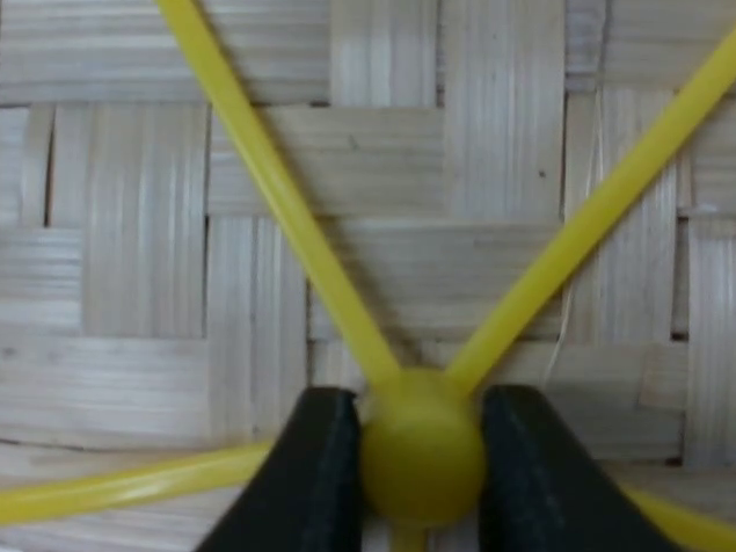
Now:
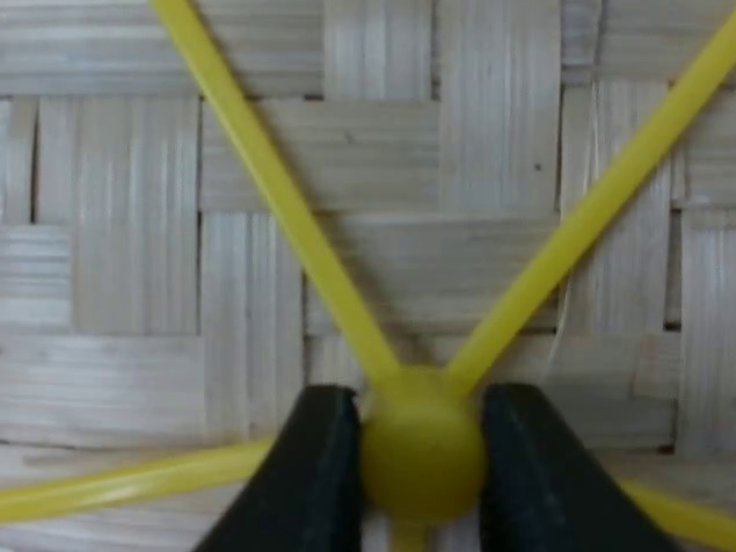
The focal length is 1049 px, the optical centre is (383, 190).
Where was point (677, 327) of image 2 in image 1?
[684, 337]
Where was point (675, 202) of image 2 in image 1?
[681, 210]
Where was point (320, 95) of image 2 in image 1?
[326, 102]
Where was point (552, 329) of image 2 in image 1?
[554, 336]
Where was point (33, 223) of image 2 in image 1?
[46, 226]
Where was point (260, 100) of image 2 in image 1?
[266, 107]
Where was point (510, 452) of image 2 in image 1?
on the gripper
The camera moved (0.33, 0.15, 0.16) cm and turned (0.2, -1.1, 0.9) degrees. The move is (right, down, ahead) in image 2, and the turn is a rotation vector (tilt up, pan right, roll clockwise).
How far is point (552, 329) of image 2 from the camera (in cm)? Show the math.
Match in image 1: (554, 336)
Lens distortion: small
With the camera's turn undone = (554, 336) rotated by (-0.2, 1.1, -0.9) degrees = (577, 337)
Parallax in x = 577 - 552 = 25 px
Pixels from centre = 577 - 383 = 194 px
Depth = (focal length * move right - pixels from centre * move ahead) / parallax = (1049 * 0.33 - 194 * 0.16) / 25 = (346.17 - 31.04) / 25 = 315.13 / 25 = 12.6 cm
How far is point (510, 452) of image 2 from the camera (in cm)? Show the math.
Match in image 1: it moves with the camera, so can't triangulate
Depth by eye ≈ 9.9 cm
